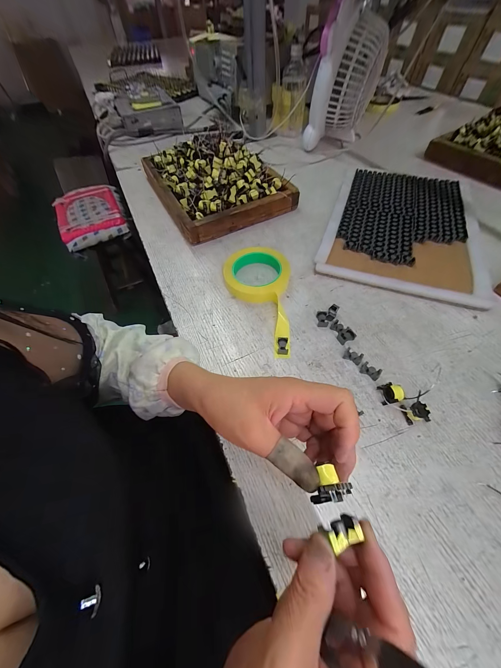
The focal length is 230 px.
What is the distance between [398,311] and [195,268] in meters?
0.34

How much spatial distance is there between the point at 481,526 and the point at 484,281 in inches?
13.32

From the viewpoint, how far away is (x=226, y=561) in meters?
0.23

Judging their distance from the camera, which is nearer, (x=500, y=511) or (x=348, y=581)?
(x=348, y=581)

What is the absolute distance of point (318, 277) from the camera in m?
0.40

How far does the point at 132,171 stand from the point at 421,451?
853 mm

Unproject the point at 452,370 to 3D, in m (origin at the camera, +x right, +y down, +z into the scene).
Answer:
(0.261, 0.047, 0.299)

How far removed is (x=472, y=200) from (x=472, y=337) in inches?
13.76

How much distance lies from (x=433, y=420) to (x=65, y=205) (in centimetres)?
139.5

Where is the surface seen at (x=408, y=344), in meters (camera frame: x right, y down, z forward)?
(0.220, 0.015, 0.322)

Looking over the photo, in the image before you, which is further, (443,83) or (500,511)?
(443,83)

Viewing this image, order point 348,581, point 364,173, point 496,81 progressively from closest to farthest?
point 348,581, point 364,173, point 496,81

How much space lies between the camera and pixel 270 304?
1.190 ft

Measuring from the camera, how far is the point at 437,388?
0.29 m

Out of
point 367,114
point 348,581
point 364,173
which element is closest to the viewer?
point 348,581

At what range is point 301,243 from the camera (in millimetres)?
439

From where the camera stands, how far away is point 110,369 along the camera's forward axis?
0.27 m

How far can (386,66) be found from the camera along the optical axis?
1310 millimetres

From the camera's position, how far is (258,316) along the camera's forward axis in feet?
1.17

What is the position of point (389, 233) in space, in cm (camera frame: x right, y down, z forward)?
(25.7, -18.5, 42.9)

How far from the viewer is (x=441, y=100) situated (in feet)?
2.52

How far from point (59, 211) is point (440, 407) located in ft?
4.63

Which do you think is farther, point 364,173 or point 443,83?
point 443,83
